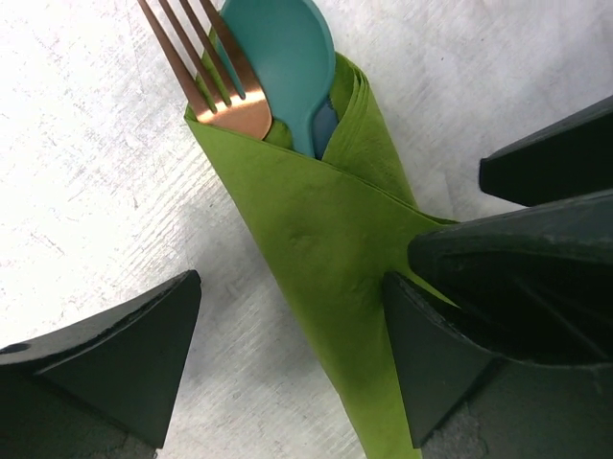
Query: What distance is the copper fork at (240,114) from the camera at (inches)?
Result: Approx. 5.3 inches.
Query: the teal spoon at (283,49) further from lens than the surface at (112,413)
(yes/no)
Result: Yes.
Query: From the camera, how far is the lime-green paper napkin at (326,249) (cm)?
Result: Approx. 13.7 centimetres.
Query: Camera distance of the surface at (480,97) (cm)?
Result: Approx. 15.1 centimetres.
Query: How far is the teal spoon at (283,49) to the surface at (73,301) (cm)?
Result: Approx. 12.6 centimetres.
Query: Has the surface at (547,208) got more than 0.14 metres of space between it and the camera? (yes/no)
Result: No.
